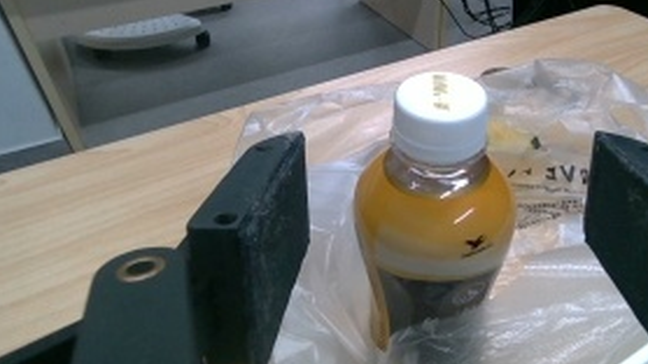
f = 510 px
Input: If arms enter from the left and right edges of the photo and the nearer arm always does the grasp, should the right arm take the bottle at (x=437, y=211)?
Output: yes
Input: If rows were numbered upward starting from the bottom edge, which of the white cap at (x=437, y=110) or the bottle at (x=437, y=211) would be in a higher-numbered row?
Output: the white cap
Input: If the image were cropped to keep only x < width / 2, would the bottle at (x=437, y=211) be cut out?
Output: yes
